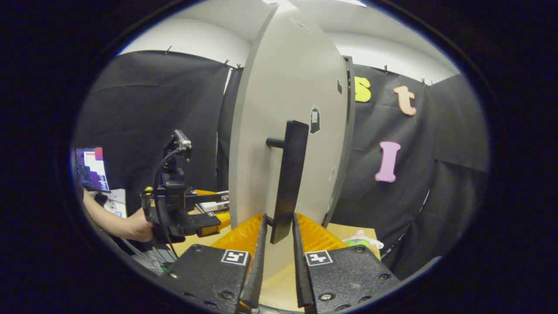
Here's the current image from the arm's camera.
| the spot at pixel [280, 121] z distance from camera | 5.4 inches |
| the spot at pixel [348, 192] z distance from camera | 31.8 inches |
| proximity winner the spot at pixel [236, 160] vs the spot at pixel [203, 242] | the spot at pixel [236, 160] |
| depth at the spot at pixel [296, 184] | 4.8 inches |
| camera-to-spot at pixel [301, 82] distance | 5.9 inches |
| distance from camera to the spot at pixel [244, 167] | 4.5 inches |
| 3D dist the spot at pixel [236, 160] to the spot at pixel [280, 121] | 2.5 inches |
